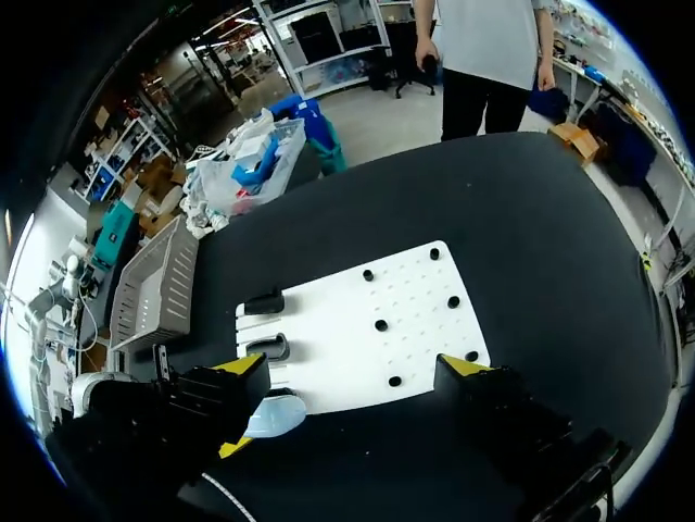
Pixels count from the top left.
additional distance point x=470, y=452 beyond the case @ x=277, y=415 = 55mm
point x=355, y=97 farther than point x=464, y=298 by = 1899mm
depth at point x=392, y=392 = 208mm
